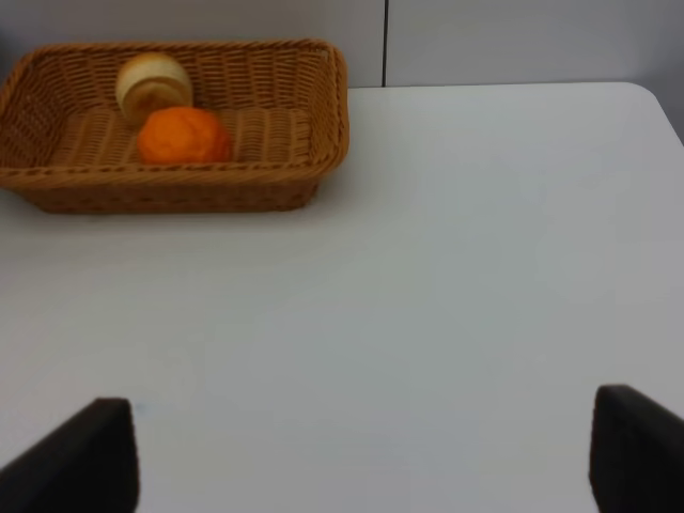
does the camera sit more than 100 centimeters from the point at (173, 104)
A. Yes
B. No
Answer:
B. No
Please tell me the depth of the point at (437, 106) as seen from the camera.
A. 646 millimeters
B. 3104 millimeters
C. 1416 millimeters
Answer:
A. 646 millimeters
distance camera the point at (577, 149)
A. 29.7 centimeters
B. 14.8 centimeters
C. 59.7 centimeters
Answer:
C. 59.7 centimeters
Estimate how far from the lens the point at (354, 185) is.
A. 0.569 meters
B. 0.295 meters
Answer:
A. 0.569 meters
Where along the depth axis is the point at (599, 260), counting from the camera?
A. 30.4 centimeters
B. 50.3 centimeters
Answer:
B. 50.3 centimeters
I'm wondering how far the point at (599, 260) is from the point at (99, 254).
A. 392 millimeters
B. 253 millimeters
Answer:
A. 392 millimeters
